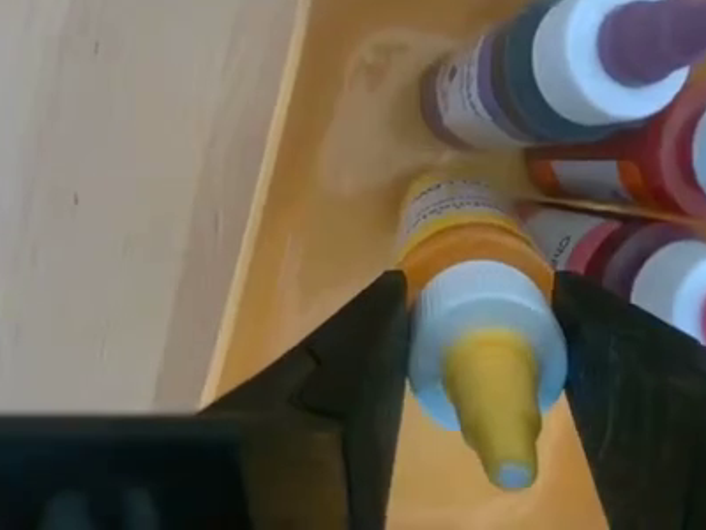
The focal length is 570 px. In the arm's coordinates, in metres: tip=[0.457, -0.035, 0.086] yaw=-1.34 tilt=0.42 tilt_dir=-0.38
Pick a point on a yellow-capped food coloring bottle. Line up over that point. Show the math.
Yellow-capped food coloring bottle: at (472, 318)
Where the gripper would land: (471, 309)
Error right in the image ≈ -0.007 m
Error up in the image ≈ 0.003 m
Image right, in the arm's axes = (cos(yaw), sin(yaw)) = (cos(-1.34), sin(-1.34)) = (0.229, -0.973)
Image up, in the arm's axes = (-sin(yaw), cos(yaw)) = (0.973, 0.229)
Move = error right × image right + error up × image up = -0.007 × (0.229, -0.973) + 0.003 × (0.973, 0.229) = (0.001, 0.007) m
New position = tip + move = (0.457, -0.035) + (0.001, 0.007) = (0.458, -0.028) m
Distance to move = √(0.001² + 0.007²) = 0.007 m
Lined up before moving (within 0.02 m)? 0.007 < 0.02, so yes
